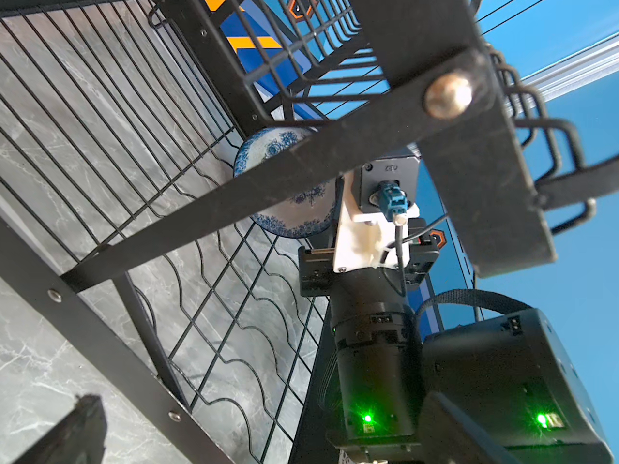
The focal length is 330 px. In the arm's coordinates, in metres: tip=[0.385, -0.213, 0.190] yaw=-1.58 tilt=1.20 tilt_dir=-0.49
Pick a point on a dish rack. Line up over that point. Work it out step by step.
Dish rack: pixel (69, 105)
Where the gripper would land: (35, 420)
Gap right in the picture ~ -0.041 m (measured parallel to the ground, though from here the point appears right of the landing spot)
Gap up in the picture ~ 0.203 m
Picture right, in the arm's axes = (cos(yaw), sin(yaw)) = (cos(-1.58), sin(-1.58)) = (-0.009, -1.000)
Picture up, in the arm's axes = (-sin(yaw), cos(yaw)) = (1.000, -0.009)
Move = gap right * picture right + gap up * picture up = -0.041 * (-0.009, -1.000) + 0.203 * (1.000, -0.009) = (0.203, 0.039) m
Goal = tip + move = (0.385, -0.213) + (0.203, 0.039) = (0.588, -0.174) m
Distance to move = sqrt(0.203**2 + 0.039**2) = 0.207 m
Lined up to begin with (within 0.02 m)? 0.207 >= 0.02, so no
